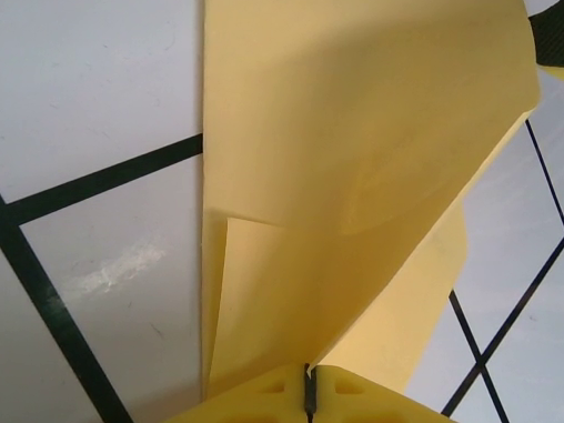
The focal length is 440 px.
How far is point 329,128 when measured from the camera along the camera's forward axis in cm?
11.6

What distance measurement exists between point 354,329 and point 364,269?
0.051ft

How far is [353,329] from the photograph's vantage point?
10.7cm

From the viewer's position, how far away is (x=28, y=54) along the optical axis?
0.265ft

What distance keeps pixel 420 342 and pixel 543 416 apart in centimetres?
8.1

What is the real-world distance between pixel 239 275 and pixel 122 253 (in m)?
0.024

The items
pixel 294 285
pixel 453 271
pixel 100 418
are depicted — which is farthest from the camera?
pixel 453 271

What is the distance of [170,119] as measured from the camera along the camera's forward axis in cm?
9.4

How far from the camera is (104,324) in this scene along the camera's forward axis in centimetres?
7.9

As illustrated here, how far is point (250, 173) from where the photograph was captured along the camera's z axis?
0.101 m

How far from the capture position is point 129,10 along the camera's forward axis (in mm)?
93

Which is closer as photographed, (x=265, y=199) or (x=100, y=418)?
(x=100, y=418)

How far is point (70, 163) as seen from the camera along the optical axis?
8.1 centimetres

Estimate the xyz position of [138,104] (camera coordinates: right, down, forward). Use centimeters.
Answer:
(-2.9, -2.1, 9.1)

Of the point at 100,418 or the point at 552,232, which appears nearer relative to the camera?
the point at 100,418

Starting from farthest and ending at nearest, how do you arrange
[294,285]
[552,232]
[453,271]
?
1. [552,232]
2. [453,271]
3. [294,285]

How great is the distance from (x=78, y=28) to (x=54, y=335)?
2.25 inches

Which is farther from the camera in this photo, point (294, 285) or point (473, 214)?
point (473, 214)

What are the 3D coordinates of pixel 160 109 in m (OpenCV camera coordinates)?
(-0.025, -0.021, 0.093)

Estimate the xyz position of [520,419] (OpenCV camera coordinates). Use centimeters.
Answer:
(8.6, 7.5, 15.0)

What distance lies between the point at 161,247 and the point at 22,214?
2.4cm

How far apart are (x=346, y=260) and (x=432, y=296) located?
0.130 feet

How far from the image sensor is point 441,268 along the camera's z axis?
0.451 ft
